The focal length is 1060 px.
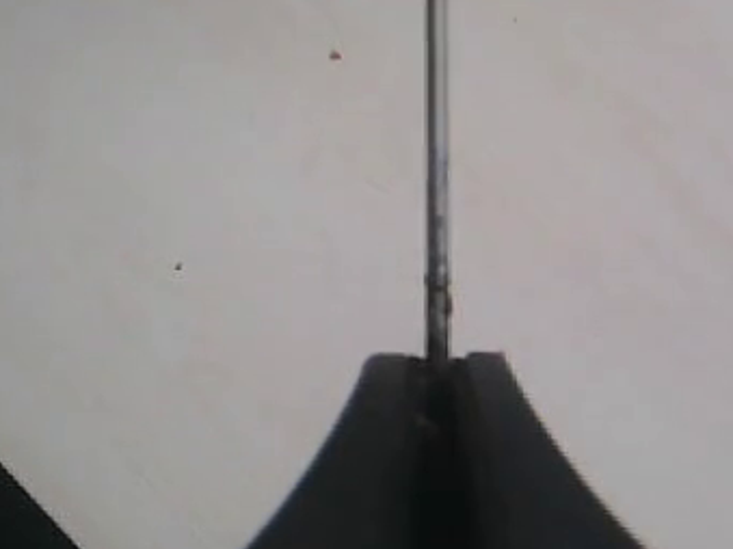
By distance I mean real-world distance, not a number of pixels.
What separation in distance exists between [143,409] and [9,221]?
0.073 meters

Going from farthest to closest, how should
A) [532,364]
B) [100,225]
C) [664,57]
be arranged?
[100,225] > [532,364] > [664,57]

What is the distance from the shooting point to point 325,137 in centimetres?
28.7

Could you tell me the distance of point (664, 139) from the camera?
249 mm

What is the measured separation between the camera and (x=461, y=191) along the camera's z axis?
272 mm

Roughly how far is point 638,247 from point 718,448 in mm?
49

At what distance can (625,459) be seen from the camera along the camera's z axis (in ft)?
0.860

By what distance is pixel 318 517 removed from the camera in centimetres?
8.6

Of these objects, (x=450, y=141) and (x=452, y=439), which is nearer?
(x=452, y=439)

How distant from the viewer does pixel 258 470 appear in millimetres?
307

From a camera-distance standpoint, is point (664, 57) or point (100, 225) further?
point (100, 225)

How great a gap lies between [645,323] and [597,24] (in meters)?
0.073

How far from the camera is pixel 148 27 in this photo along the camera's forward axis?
12.09 inches

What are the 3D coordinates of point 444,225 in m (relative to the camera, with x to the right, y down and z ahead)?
(0.020, -0.012, 0.274)

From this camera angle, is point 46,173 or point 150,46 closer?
point 150,46

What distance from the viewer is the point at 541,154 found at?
0.262 m

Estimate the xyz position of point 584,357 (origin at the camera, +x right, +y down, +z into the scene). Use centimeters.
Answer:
(5.4, 2.0, 26.3)

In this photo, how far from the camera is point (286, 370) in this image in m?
0.300

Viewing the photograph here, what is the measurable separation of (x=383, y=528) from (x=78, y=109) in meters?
0.261

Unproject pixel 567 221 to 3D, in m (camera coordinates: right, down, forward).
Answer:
(0.050, -0.013, 0.261)

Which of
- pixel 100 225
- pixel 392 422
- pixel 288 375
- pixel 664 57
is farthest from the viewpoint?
pixel 100 225

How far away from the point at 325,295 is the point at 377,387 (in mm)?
184

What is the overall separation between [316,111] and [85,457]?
127 millimetres
